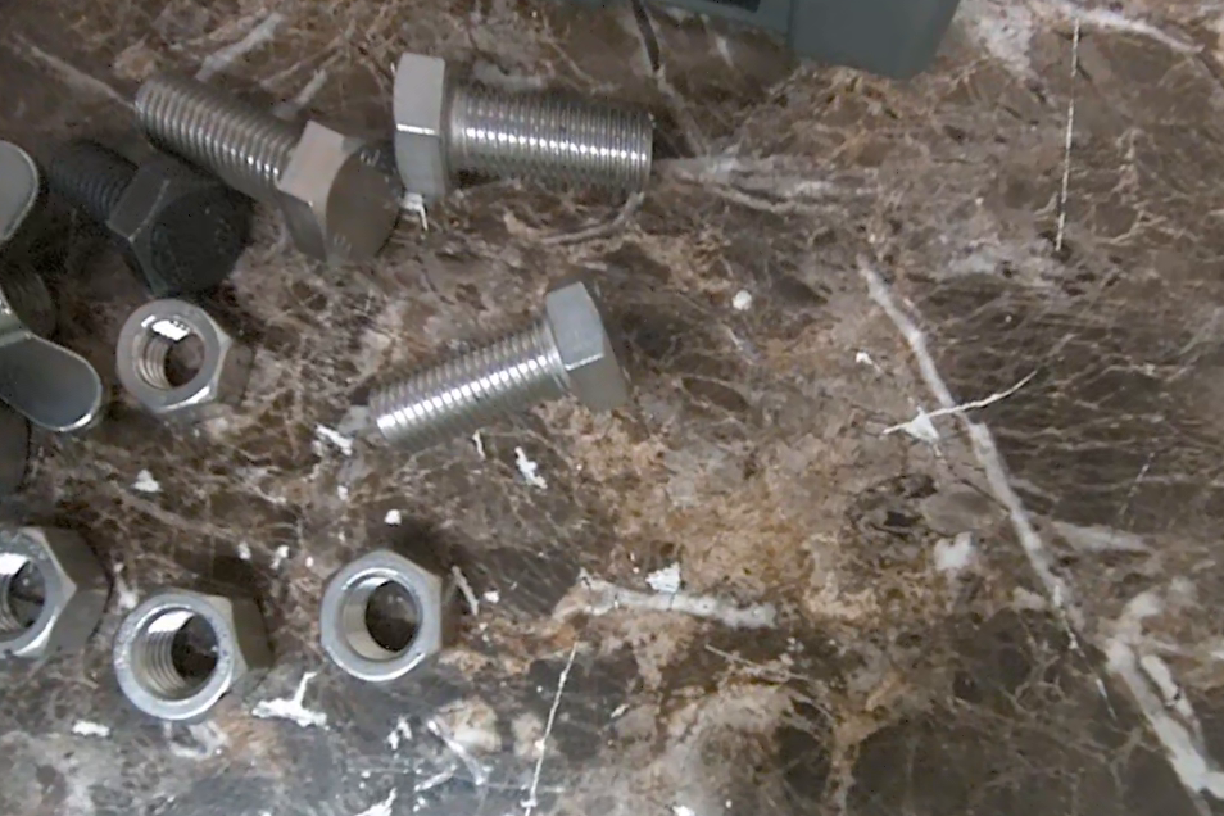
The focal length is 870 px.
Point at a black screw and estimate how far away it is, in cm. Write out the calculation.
Pixel: (176, 222)
Edge pixels: (118, 249), (173, 160)
Size in pixels = √((173 − 118)² + (249 − 160)²) = 105 px
Real size ≈ 1.9 cm
Distance from the camera = focal length × real size ÷ size in pixels = 870 × 1.9 ÷ 105 = 15.7 cm
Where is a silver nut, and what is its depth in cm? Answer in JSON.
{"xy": [22, 585], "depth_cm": 18.0}
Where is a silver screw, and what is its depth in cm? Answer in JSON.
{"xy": [552, 361], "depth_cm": 16.9}
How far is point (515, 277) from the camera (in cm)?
18.6
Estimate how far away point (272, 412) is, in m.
0.184
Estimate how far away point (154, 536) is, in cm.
18.1
